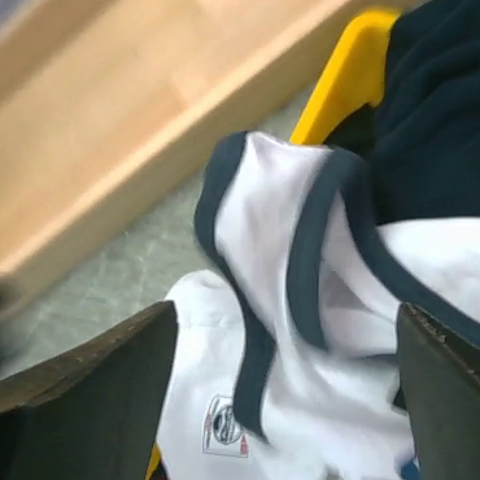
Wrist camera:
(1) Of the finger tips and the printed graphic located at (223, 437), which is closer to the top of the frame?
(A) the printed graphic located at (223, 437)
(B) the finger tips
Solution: B
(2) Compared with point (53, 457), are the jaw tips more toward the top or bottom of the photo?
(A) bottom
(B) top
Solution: B
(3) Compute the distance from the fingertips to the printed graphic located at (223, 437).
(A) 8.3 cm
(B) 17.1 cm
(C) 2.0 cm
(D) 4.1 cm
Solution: B
